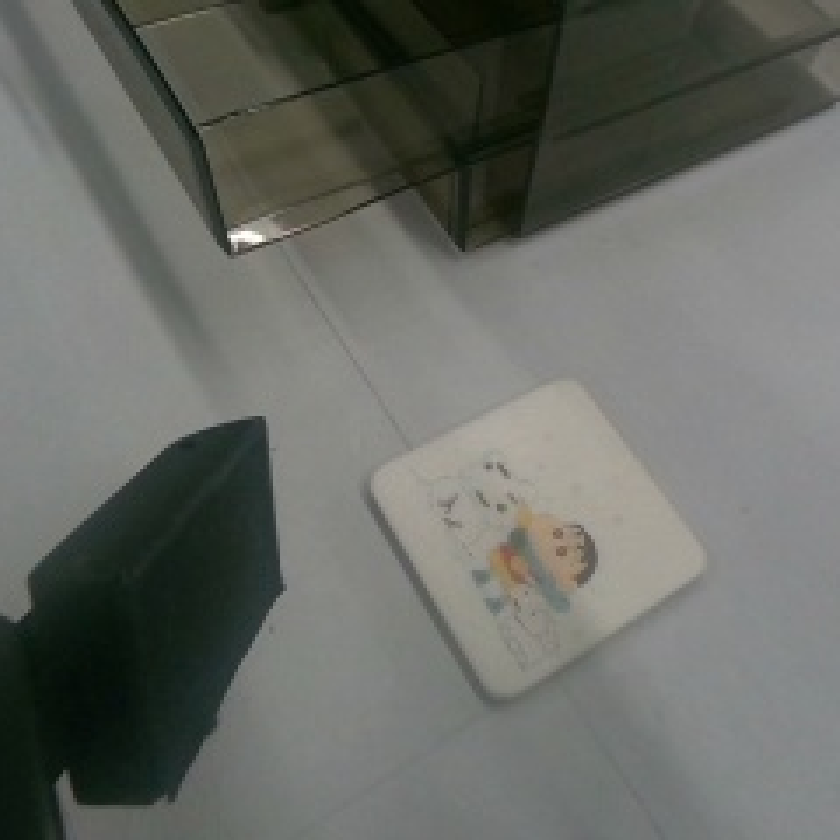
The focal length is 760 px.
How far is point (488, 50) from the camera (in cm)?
15.6
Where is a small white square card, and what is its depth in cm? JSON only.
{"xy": [551, 547], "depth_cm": 16.8}
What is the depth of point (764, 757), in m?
0.15
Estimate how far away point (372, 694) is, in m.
0.15
